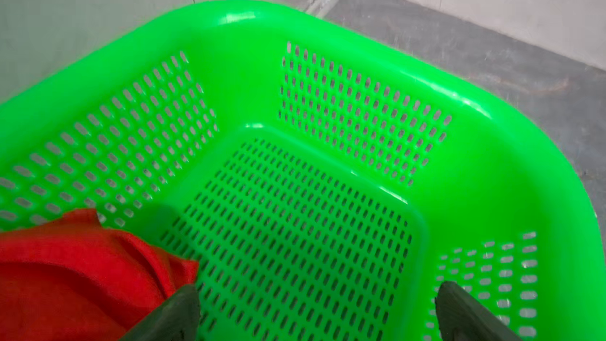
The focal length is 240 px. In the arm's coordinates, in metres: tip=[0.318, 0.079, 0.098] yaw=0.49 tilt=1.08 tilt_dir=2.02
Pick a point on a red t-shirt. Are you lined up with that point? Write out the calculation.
Red t-shirt: pixel (65, 288)
Spot straight below the gripper: (307, 322)
Gap right in the image ≈ -0.113 m
Gap up in the image ≈ 0.009 m
Image right, in the arm's axes = (cos(yaw), sin(yaw)) = (cos(0.49), sin(0.49)) = (0.882, 0.471)
Image up, in the arm's axes = (-sin(yaw), cos(yaw)) = (-0.471, 0.882)
Move = gap right * image right + gap up * image up = -0.113 * (0.882, 0.471) + 0.009 * (-0.471, 0.882) = (-0.104, -0.045) m
New position = tip + move = (0.318, 0.079) + (-0.104, -0.045) = (0.214, 0.034) m
Distance to move = sqrt((-0.104)^2 + (-0.045)^2) = 0.113 m
Lined up (within 0.02 m)? 0.113 >= 0.02, so no
